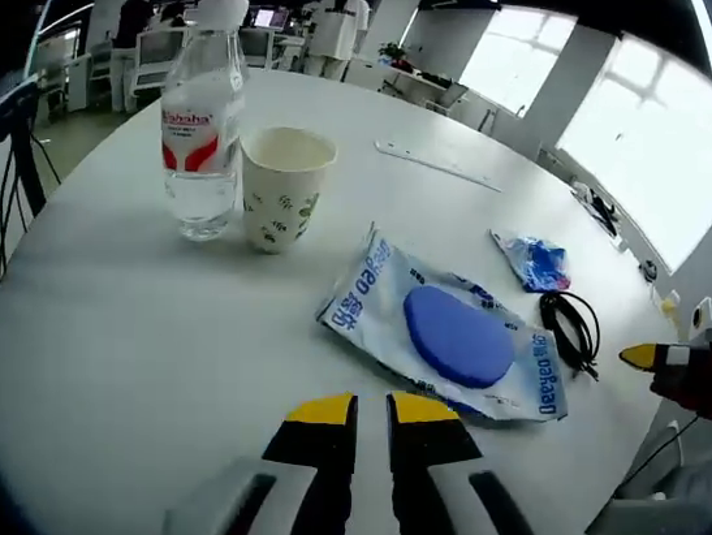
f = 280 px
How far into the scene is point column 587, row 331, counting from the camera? I'd estimate 260 millimetres.
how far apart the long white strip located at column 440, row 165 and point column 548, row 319 The distance is about 335 millimetres.
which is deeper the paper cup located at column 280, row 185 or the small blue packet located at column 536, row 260 Probably the small blue packet.
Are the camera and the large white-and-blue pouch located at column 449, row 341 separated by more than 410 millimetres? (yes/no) No.
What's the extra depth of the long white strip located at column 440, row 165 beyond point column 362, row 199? Roughly 168 millimetres farther from the camera.
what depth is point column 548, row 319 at Roughly 252 millimetres.
